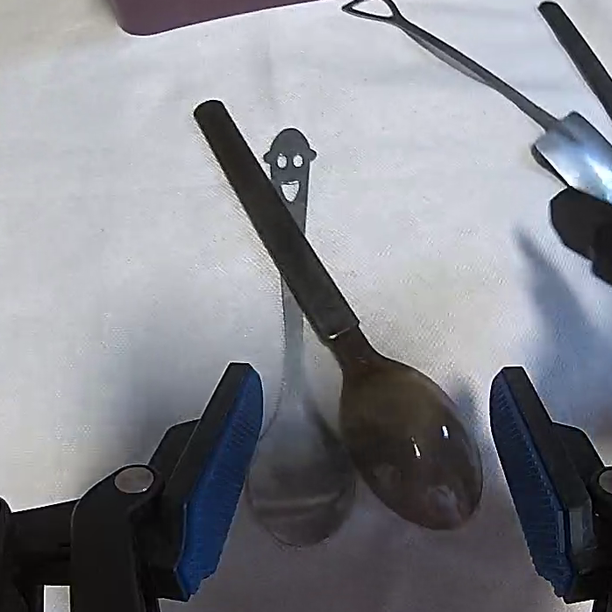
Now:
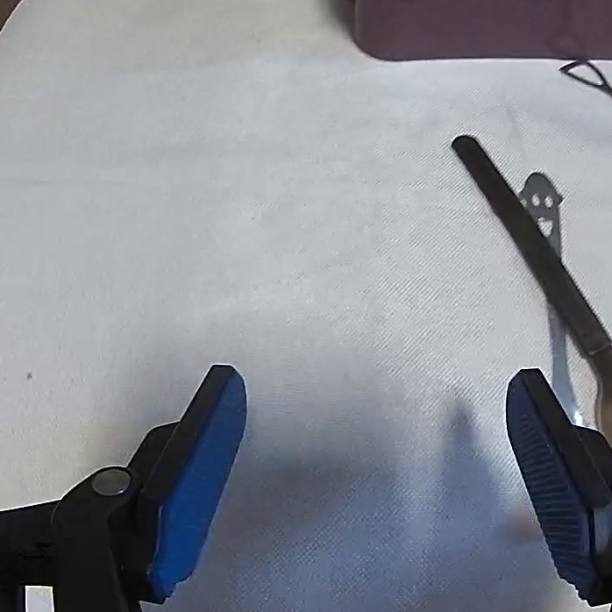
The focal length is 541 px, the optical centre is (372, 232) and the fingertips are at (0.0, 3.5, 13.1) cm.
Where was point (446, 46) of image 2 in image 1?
[208, 7]
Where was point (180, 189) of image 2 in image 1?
out of view
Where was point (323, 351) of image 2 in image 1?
[54, 359]
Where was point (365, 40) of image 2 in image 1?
[122, 18]
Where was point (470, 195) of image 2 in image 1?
[207, 168]
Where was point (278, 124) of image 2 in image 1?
[36, 124]
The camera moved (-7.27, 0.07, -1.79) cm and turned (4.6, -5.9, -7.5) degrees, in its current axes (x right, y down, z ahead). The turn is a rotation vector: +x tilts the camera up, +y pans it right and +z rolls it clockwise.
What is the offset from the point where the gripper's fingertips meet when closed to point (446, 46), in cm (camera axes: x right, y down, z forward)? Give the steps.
Match in image 1: (208, 7)
Lens distortion: too large to triangulate
Depth ≈ 24.6 cm
Right of the camera ≈ 3.5 cm
Down from the camera ≈ -8.9 cm
From the fingertips = (right, down, depth) − fingertips = (3.5, -8.9, 24.6) − (0.0, 3.5, 13.1) = (3.5, -12.4, 11.5) cm
Would closing now pinch that exact spot? no
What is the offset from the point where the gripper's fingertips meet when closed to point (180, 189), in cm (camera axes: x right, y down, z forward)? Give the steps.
Match in image 1: out of view, so can't triangulate
Depth ≈ 19.9 cm
Right of the camera ≈ -7.4 cm
Down from the camera ≈ -1.6 cm
From the fingertips = (right, down, depth) − fingertips = (-7.4, -1.6, 19.9) − (0.0, 3.5, 13.1) = (-7.4, -5.1, 6.8) cm
Would closing now pinch that exact spot? no
